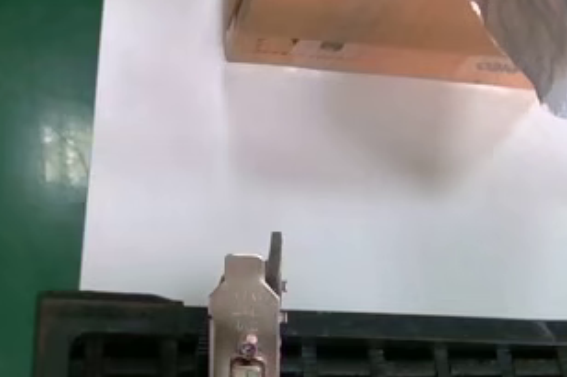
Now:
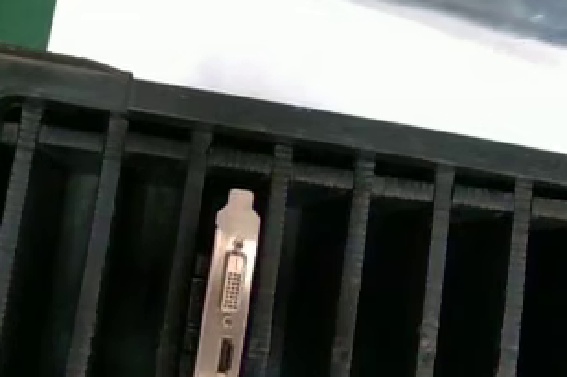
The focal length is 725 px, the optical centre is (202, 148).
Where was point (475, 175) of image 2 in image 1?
[464, 348]
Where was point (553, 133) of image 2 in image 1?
[505, 308]
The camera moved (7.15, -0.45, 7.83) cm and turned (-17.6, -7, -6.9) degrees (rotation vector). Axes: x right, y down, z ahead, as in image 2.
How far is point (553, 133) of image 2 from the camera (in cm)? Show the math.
In image 1: (505, 308)
Lens distortion: small
Without the rotation = (505, 308) rotated by (17.6, 7, 6.9) degrees = (596, 127)
Parallax in x = 596 - 553 = 43 px
Pixels from centre = 596 - 202 = 394 px
Depth = (focal length × move right - pixels from centre × move ahead) / parallax = (725 × 7.15 - 394 × 7.83) / 43 = (5183.75 - 3085.02) / 43 = 2098.73 / 43 = 48.8 cm
